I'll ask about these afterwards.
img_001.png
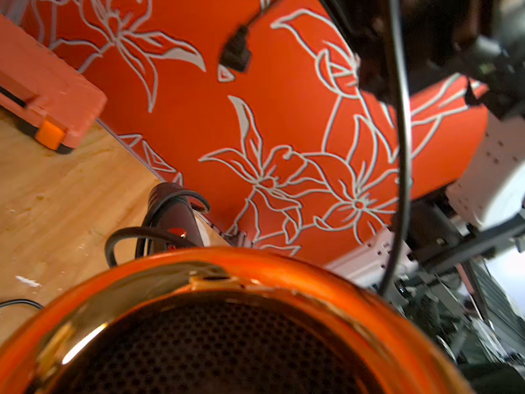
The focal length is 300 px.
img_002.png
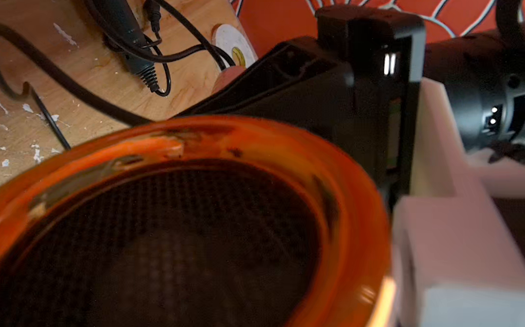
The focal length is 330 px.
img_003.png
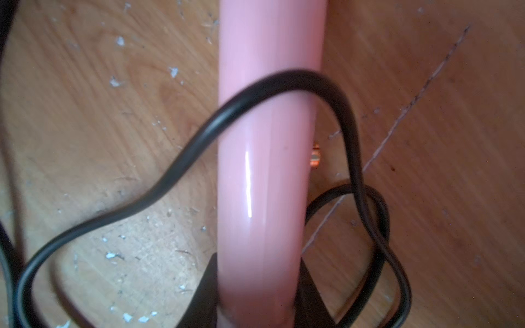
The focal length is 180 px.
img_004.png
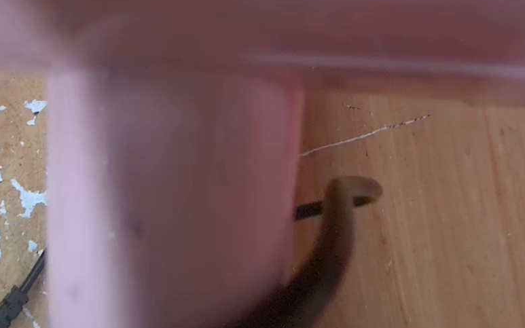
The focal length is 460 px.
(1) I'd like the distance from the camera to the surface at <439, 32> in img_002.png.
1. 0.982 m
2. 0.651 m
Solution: 2
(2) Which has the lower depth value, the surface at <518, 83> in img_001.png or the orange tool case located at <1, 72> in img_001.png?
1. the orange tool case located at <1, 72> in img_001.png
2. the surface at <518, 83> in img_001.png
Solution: 2
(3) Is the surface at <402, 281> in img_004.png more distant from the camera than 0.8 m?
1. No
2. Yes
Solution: 1
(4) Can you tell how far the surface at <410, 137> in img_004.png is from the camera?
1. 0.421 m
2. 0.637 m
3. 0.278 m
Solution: 1
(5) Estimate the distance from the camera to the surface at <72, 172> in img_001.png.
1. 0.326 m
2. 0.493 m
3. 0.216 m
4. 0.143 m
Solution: 2
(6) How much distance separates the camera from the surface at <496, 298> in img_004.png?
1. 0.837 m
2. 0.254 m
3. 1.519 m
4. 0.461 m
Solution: 4
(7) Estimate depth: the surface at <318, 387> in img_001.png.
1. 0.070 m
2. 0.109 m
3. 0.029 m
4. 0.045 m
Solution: 1
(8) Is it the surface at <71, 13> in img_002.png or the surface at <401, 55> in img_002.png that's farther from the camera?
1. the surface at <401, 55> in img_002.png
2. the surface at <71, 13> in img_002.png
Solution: 2
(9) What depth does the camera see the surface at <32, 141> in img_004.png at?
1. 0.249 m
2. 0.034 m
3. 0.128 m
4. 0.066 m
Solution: 1
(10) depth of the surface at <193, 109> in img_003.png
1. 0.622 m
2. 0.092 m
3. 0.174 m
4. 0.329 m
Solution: 2
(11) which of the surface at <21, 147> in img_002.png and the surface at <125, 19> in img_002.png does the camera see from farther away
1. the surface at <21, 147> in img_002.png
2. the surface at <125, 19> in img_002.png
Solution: 2
